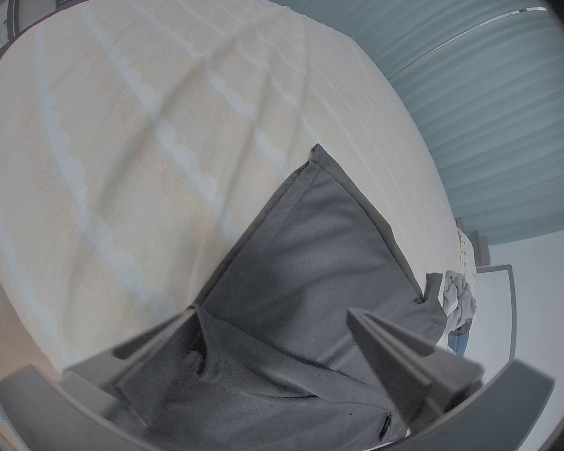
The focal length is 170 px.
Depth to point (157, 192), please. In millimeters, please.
98
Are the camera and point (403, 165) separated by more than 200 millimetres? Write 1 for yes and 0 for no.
1
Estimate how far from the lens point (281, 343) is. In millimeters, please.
119
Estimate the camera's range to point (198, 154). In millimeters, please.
118
